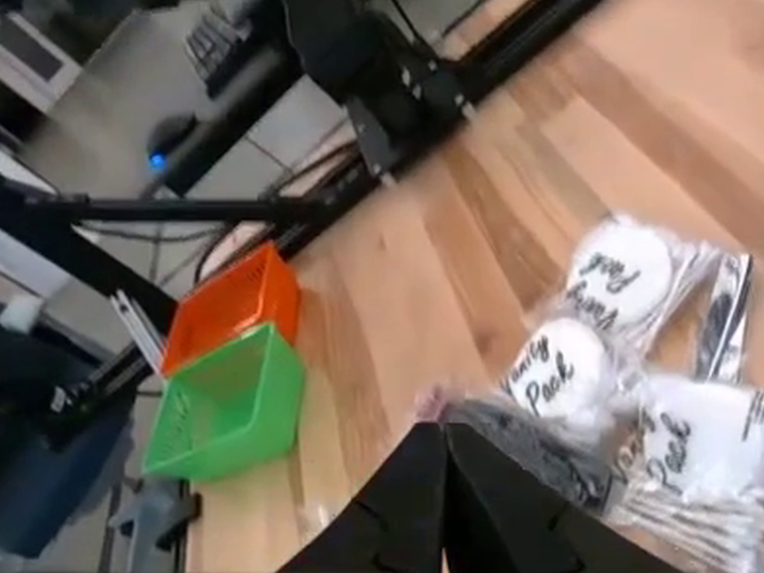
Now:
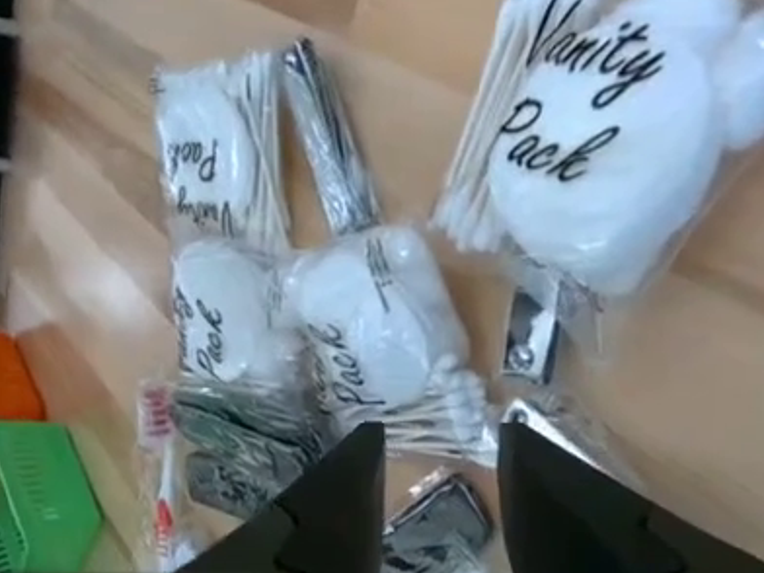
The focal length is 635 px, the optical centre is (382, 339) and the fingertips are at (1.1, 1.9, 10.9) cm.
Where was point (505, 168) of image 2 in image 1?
out of view
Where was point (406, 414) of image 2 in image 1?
[698, 512]
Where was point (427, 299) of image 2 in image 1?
out of view
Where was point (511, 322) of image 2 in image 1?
out of view
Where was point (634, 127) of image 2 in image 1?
out of view
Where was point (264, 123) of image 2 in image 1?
[683, 284]
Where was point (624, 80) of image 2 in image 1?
out of view
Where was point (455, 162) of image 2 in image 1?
out of view
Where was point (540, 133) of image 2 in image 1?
out of view
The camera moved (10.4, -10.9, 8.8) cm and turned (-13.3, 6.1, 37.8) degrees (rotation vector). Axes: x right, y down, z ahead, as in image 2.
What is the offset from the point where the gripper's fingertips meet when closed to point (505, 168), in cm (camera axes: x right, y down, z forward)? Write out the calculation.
Same point in image 1: out of view, so can't triangulate
Estimated depth ≈ 17.0 cm
Right of the camera = (x - centre x) · depth / focal length = (505 - 382) · 17.0 / 635 = 3.3 cm
Down from the camera = (y - centre y) · depth / focal length = (168 - 339) · 17.0 / 635 = -4.6 cm
From the fingertips = (right, down, depth) - fingertips = (3.3, -4.6, 17.0) - (1.1, 1.9, 10.9) = (2.2, -6.5, 6.1) cm
Between the fingers? no
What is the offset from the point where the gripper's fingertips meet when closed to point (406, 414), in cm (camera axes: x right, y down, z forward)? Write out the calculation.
Same point in image 1: (698, 512)
Lens distortion: small
Corrected for the turn = (698, 512) rotated by (13.3, -6.1, -37.8) degrees = (613, 170)
Parallax in y = 170 - 414 = -244 px
Pixels from centre = 170 - 339 = -169 px
Depth = (focal length · move down - pixels from centre · move ahead) / parallax = (635 · (-10.9) - (-169) · 8.8) / (-244) = (-6921.5 - (-1487.2)) / (-244) = -5434.3 / (-244) = 22.3 cm
Right of the camera = (x - centre x) · depth / focal length = (406 - 382) · 22.3 / 635 = 0.8 cm
Down from the camera = (y - centre y) · depth / focal length = (414 - 339) · 22.3 / 635 = 2.6 cm
From the fingertips = (right, down, depth) - fingertips = (0.8, 2.6, 22.3) - (1.1, 1.9, 10.9) = (-0.3, 0.7, 11.4) cm
Between the fingers? no
